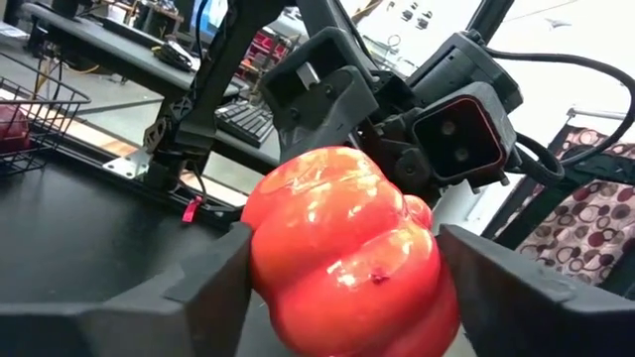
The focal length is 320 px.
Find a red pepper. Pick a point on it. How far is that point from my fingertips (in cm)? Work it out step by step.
Where the fingertips would meet: pixel (350, 237), depth ≈ 11.0 cm
Red pepper: pixel (351, 277), depth ≈ 8.3 cm
Ahead = object depth - fingertip depth = 8.3 - 11.0 = -2.7 cm
Right of the fingertips ≈ -0.2 cm
Down from the fingertips ≈ 0.6 cm
Distance = sqrt(ahead^2 + right^2 + down^2) = sqrt((-2.7)^2 + (-0.2)^2 + 0.6^2) = 2.8 cm
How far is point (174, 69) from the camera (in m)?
0.88
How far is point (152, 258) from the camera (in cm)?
41.0
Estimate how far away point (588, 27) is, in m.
3.32
